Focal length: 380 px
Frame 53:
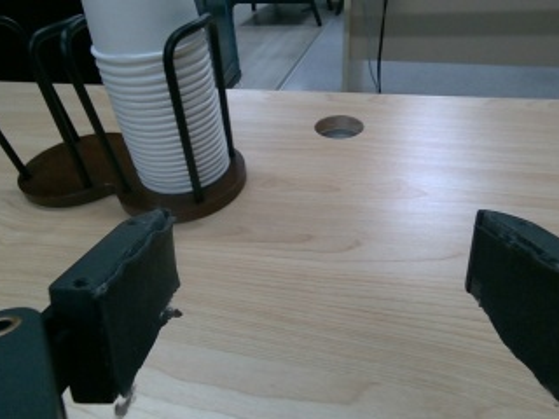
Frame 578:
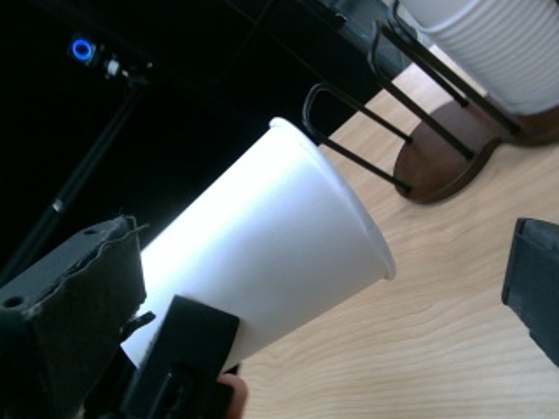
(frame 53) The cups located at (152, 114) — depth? Approximately 25.4 cm.
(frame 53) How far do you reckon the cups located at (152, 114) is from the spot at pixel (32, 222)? Just about 14.4 cm.
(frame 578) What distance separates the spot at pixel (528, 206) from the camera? Looks like 24.5 cm.
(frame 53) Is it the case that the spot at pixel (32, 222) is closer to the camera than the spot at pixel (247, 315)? no
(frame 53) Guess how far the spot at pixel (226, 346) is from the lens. Around 20.6 cm.
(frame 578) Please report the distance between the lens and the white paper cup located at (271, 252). Maybe 12.2 cm.
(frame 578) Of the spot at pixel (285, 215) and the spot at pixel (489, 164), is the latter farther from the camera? yes
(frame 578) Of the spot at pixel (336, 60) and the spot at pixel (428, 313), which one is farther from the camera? It would be the spot at pixel (336, 60).
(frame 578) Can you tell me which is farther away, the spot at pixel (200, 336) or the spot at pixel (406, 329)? The spot at pixel (406, 329) is further away.
